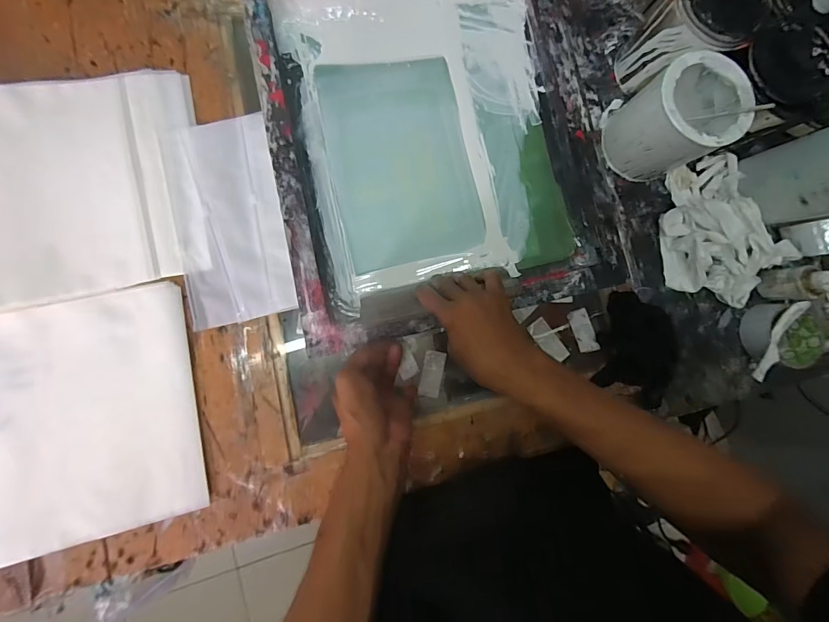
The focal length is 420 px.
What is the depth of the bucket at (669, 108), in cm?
53.5
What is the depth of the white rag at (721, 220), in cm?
57.2
